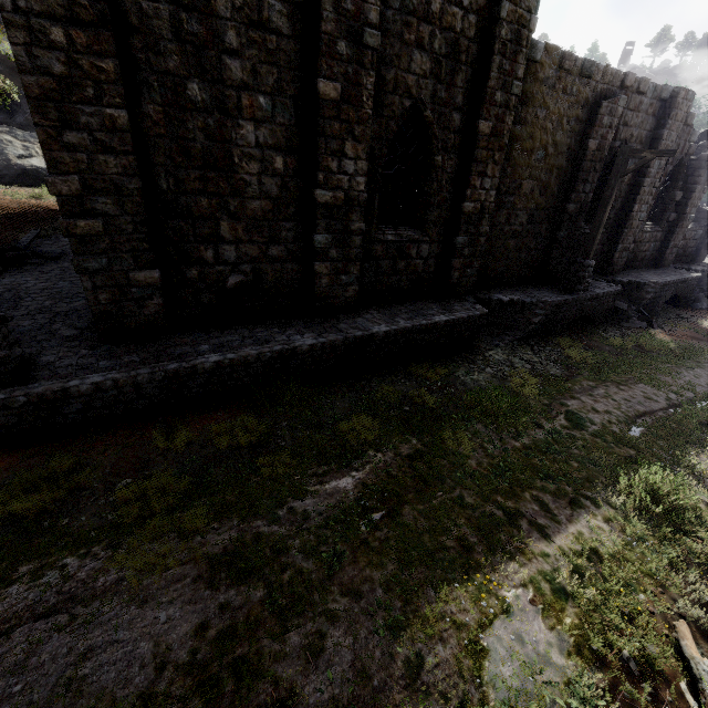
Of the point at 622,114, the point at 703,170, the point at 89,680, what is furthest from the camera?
the point at 703,170

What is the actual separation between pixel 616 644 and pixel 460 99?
11074 millimetres

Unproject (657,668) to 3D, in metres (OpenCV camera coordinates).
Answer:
(3.21, 3.33, 3.74)

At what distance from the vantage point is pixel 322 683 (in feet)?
11.1

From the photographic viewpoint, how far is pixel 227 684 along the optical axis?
328 centimetres

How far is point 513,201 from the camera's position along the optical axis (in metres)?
11.7

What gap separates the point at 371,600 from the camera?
4094 millimetres

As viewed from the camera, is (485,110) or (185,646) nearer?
(185,646)

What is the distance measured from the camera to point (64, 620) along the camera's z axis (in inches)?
142

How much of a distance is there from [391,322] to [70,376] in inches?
273

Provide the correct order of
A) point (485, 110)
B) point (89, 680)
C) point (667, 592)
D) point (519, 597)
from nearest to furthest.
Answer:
point (89, 680)
point (519, 597)
point (667, 592)
point (485, 110)

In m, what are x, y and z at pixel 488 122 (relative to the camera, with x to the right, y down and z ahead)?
(3.59, -6.19, 9.45)

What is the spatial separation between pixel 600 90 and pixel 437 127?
6876 millimetres

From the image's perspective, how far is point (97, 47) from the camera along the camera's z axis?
543cm

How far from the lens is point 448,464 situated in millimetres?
6219

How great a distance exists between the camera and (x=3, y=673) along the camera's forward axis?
10.5 ft

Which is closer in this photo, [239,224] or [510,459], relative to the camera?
[510,459]

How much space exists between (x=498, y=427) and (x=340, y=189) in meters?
6.33

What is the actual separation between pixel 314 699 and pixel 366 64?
10.0 metres

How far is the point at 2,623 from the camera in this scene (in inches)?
139

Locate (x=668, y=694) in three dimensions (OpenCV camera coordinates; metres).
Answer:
(3.22, 3.48, 3.62)

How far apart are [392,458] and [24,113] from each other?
37.6 metres

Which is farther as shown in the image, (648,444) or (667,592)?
(648,444)
